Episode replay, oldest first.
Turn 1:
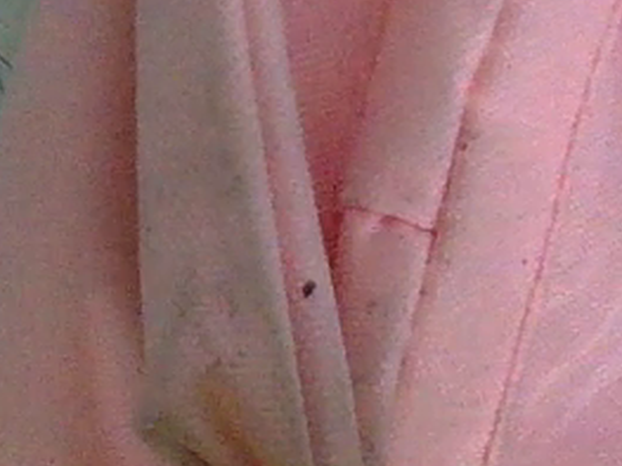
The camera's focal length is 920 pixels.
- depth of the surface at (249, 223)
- About 3.7 inches from the camera.
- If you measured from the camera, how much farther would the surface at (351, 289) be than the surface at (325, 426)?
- Looks like 1.9 inches.
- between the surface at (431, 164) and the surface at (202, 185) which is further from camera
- The farther one is the surface at (431, 164).
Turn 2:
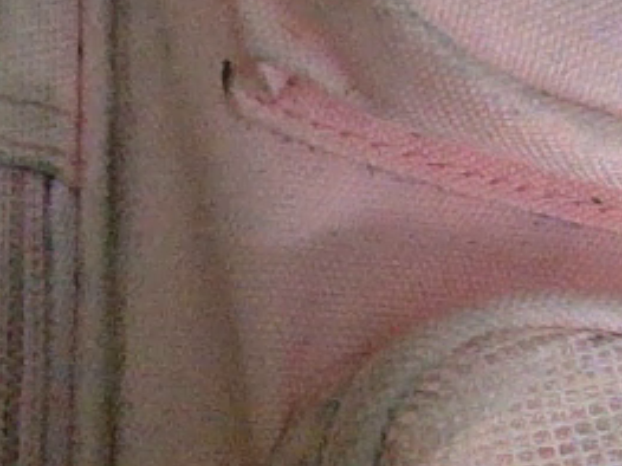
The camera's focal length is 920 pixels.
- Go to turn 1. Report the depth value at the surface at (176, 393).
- Approximately 3.8 inches.
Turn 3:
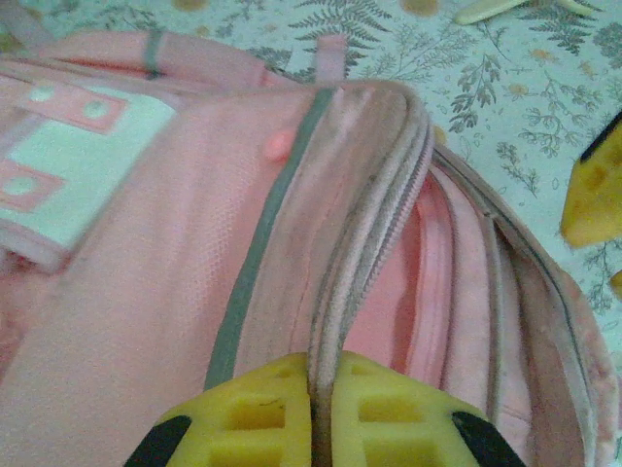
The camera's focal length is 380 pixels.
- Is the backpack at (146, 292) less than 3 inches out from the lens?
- no
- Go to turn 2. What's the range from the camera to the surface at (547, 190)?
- It's about 4.0 inches away.
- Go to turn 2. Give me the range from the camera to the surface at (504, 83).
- About 3.6 inches from the camera.
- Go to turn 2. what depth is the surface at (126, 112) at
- 4.0 inches, roughly.
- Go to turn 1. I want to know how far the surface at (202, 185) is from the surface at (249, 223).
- Best guess: 0.3 inches.
